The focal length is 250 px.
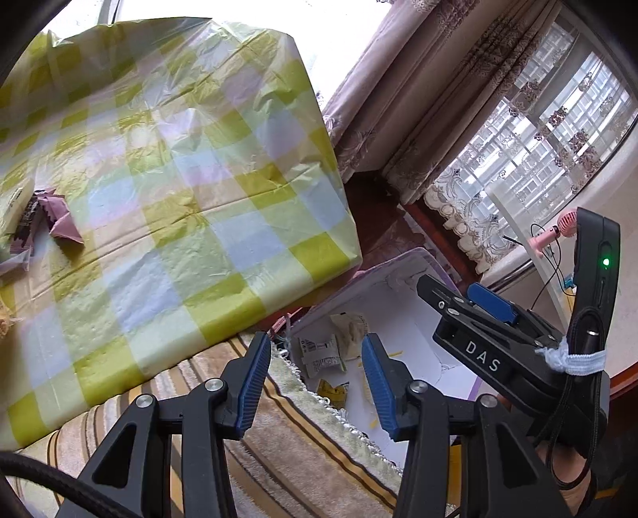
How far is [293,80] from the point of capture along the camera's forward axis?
24.6 centimetres

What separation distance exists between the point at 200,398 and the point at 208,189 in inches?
8.95

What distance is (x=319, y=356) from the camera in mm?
329

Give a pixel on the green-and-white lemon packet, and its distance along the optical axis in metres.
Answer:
[323, 354], 0.330 metres

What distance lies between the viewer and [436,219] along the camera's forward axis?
1.614 metres

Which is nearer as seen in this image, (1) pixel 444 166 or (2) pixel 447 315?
(2) pixel 447 315

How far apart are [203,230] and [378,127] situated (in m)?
1.086

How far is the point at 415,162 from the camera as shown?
52.47 inches

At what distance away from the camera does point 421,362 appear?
1.372 ft

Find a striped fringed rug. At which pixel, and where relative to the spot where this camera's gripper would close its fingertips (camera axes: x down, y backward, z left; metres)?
[299,430], offset (0.056, 0.006, 0.009)

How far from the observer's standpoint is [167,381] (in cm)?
12.8

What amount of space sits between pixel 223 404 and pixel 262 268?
0.158 metres

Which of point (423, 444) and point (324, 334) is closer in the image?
point (423, 444)

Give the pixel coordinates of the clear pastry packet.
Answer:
[351, 326]

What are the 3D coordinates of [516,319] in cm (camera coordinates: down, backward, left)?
(3.8, -15.4, -17.2)

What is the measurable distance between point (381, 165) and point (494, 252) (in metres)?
0.991

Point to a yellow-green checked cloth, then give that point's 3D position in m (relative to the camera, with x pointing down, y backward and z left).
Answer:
(167, 199), at (-0.078, -0.209, 0.149)

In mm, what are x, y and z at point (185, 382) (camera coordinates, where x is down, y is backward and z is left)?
(67, -128, 81)

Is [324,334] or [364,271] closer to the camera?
[364,271]

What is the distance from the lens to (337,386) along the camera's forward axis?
0.310 meters

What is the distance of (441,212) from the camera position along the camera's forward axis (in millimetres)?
1523
